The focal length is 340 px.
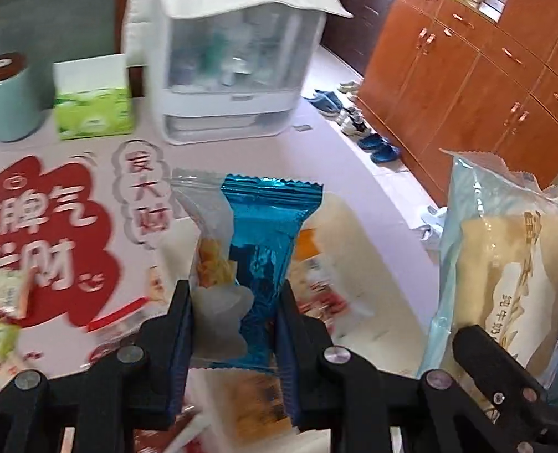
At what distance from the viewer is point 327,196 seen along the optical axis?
1.454 feet

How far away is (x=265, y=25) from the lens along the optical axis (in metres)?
0.445

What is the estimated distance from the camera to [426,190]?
1934 mm

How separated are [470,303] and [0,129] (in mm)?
651

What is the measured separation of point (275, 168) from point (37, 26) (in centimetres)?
51.0

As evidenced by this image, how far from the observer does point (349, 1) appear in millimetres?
2584

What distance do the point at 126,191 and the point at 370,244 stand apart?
13.60 inches

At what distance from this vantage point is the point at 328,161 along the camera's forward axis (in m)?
0.629

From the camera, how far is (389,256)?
20.74 inches

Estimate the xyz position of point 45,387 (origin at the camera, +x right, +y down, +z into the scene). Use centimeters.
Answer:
(-5.2, 3.9, 5.9)

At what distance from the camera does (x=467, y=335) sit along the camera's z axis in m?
0.126

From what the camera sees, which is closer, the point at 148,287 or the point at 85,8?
the point at 148,287

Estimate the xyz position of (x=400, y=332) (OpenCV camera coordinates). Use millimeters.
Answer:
(148, 126, 376)

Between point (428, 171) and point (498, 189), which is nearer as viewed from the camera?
point (498, 189)

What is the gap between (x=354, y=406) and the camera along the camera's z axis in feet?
0.214

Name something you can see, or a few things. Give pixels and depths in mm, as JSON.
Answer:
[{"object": "pale tray", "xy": [346, 229], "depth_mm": 441}, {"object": "covered white appliance", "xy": [230, 63], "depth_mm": 470}, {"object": "small blue foil snack packet", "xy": [261, 257], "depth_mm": 105}, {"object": "mint canister", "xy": [8, 99], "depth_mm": 388}, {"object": "green tissue box", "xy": [94, 104], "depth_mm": 467}]

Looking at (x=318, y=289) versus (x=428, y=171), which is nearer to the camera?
(x=318, y=289)

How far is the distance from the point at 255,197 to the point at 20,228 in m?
0.431
